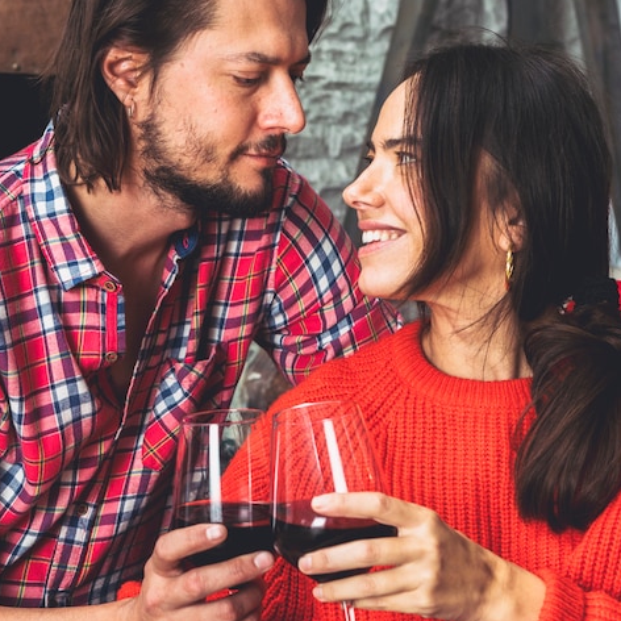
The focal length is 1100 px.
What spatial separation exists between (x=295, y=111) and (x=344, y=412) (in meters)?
0.78

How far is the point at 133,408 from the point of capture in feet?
5.35

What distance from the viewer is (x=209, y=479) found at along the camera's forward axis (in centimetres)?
101

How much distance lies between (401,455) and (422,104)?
1.44 ft

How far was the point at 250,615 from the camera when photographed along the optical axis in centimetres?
111

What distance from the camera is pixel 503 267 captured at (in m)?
1.41

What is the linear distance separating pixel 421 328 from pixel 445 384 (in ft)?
0.49

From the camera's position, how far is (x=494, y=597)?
3.44 feet

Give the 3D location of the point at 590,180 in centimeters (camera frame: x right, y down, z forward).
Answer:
(35, -16, 139)

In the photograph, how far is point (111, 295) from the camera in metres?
1.56

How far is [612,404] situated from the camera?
4.16 ft

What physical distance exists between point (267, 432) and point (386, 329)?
79 centimetres

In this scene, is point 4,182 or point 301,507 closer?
point 301,507

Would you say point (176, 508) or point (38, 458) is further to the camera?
point (38, 458)

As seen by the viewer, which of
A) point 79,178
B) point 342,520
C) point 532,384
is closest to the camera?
point 342,520

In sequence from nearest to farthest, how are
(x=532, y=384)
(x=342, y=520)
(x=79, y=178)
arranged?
(x=342, y=520) < (x=532, y=384) < (x=79, y=178)

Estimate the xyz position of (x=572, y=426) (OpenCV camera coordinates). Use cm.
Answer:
(30, 13, 125)

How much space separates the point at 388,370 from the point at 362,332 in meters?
0.37

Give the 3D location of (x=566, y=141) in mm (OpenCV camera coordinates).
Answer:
(320, -211, 1376)

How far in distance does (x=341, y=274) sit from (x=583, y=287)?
504 mm

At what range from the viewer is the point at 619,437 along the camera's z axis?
124 centimetres

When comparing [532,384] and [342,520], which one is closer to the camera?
[342,520]

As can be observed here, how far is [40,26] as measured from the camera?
7.90 ft
